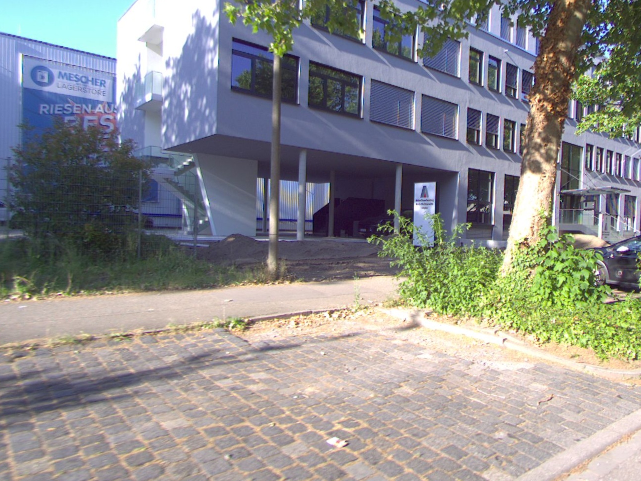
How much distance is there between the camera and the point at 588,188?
32.6 m

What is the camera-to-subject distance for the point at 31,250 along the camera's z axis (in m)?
10.4

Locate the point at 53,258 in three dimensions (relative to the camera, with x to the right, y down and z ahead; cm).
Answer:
(-568, 37, 1109)

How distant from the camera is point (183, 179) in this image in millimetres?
26465

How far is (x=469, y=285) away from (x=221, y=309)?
11.7ft

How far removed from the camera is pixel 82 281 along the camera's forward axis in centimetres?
904

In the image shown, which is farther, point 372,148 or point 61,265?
point 372,148

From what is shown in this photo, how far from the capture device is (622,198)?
3858cm

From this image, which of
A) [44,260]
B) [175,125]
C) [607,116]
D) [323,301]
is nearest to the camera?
[323,301]

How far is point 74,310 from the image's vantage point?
683 centimetres

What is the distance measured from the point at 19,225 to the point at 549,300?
34.1 feet

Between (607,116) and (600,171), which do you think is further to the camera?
(600,171)

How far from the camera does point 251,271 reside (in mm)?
11451

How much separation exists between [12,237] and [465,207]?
22.3m

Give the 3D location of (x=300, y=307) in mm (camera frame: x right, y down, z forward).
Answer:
(-281, 962, 7406)

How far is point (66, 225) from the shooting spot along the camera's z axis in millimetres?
11263

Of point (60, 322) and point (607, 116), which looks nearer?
point (60, 322)

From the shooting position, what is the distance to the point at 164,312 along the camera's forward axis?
22.5 feet

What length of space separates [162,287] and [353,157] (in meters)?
16.1

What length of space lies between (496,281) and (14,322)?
619 centimetres

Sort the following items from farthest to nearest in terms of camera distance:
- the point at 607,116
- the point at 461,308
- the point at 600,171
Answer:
the point at 600,171, the point at 607,116, the point at 461,308

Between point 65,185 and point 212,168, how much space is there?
1289 cm

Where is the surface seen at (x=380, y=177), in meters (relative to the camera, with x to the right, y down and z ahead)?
(3.95, -3.95, 31.54)
